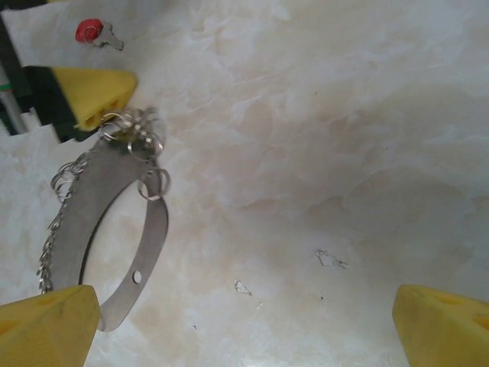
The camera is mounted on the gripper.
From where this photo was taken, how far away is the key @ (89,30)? About 11.8 inches.
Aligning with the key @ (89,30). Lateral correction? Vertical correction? Left by 6.1 inches / up by 3.3 inches.
